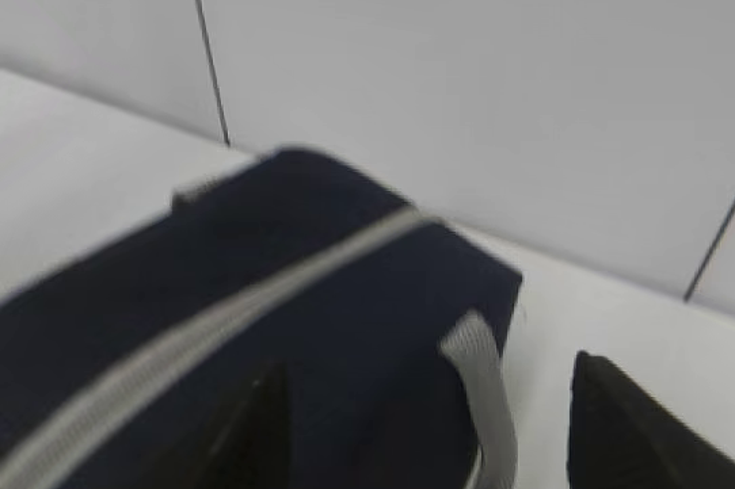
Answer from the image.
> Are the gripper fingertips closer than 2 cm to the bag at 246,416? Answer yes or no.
no
